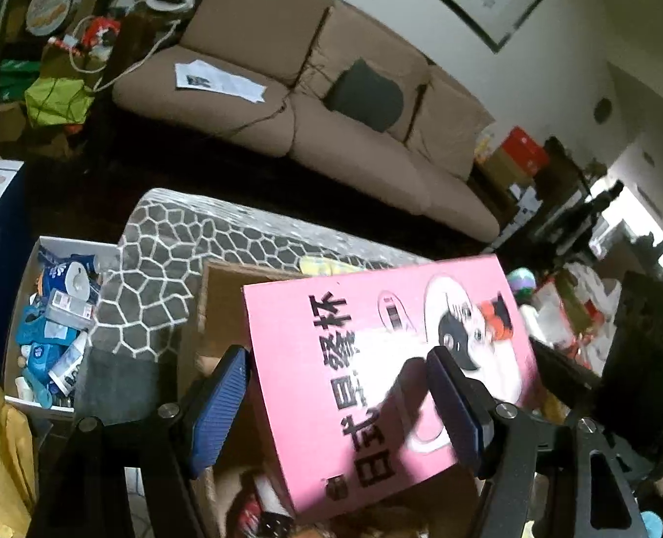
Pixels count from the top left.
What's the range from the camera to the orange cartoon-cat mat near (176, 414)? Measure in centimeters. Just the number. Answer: Not in the image.
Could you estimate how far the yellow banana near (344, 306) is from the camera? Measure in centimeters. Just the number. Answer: Not found.
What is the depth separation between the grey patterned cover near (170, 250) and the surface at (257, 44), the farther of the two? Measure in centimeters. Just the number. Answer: 67.6
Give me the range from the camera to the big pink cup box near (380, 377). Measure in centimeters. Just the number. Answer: 11.3
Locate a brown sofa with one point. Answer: (321, 104)
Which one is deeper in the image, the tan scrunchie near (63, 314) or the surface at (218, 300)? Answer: Tan scrunchie not visible.
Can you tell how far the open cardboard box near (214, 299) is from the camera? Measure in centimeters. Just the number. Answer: 22.4
